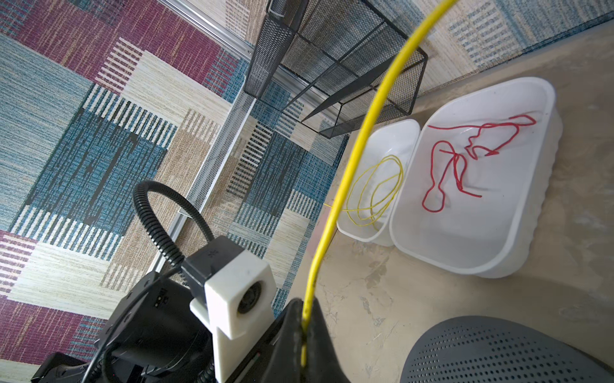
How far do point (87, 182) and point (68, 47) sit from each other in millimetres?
322

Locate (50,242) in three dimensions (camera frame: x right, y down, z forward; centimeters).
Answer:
(-64.1, 12.6, 54.5)

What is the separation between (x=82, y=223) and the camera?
56.7 cm

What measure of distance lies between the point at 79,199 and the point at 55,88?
26.5cm

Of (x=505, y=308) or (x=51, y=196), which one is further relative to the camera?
(x=51, y=196)

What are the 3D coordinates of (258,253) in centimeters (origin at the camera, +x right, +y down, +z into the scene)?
(-15.4, 20.8, 74.6)

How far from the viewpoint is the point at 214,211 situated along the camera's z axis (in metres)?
0.687

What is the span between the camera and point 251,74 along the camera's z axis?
499 mm

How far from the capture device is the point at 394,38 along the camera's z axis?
44.1 centimetres

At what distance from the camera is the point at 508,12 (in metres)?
0.332

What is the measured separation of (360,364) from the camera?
37.7cm

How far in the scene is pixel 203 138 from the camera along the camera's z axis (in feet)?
2.193

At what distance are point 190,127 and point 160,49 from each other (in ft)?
0.697

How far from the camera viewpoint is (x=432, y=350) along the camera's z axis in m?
0.234

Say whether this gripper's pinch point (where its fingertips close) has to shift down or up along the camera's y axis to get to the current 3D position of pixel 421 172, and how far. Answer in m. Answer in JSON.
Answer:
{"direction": "up", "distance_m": 0.077}

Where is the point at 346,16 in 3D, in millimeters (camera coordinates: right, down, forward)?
(91, -341, 455)

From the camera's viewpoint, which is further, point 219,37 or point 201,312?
point 219,37

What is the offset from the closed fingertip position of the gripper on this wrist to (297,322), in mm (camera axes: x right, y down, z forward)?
(-1, -6, -17)

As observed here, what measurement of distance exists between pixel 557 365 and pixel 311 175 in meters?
0.683

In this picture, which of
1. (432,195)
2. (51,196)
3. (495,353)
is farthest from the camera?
(51,196)

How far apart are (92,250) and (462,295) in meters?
0.830

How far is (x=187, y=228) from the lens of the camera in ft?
2.165

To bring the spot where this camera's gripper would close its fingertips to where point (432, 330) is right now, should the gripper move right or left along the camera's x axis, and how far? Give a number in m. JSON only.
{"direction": "right", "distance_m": 0.146}

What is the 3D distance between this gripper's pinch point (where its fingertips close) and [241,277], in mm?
37

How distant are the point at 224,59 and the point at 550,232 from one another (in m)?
0.809

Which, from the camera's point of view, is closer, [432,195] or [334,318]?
[432,195]

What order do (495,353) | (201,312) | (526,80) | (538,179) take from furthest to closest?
(526,80) → (538,179) → (495,353) → (201,312)
